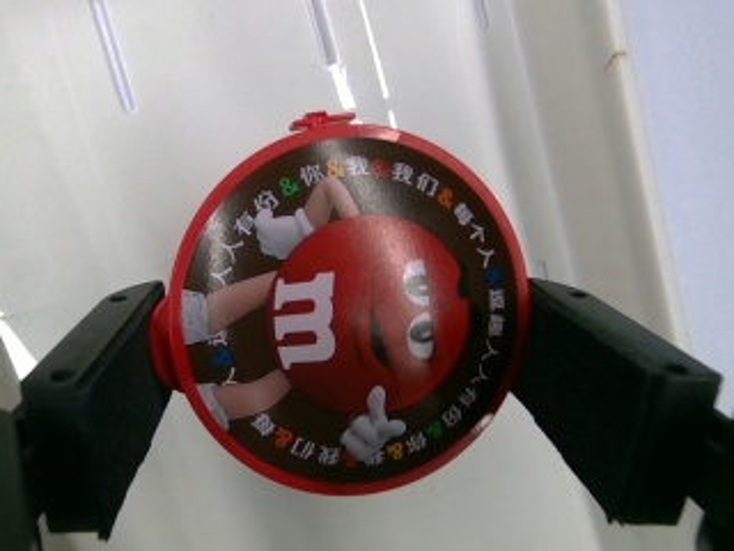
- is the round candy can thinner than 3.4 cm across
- No
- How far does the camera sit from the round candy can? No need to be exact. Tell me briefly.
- Roughly 8 cm.
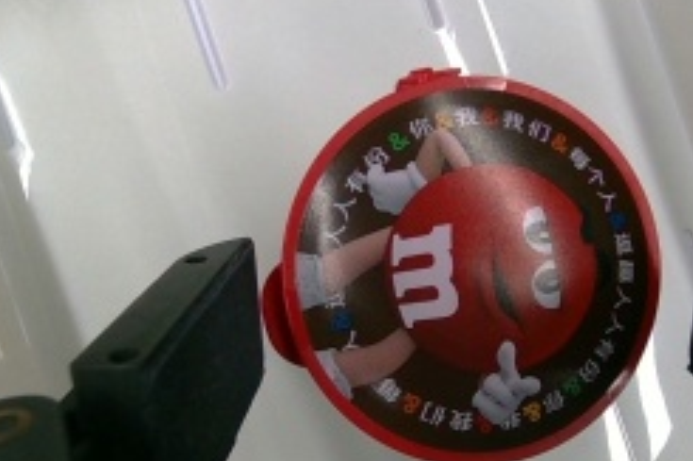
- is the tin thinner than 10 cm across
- Yes
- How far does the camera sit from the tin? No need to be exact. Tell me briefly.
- Roughly 10 cm.
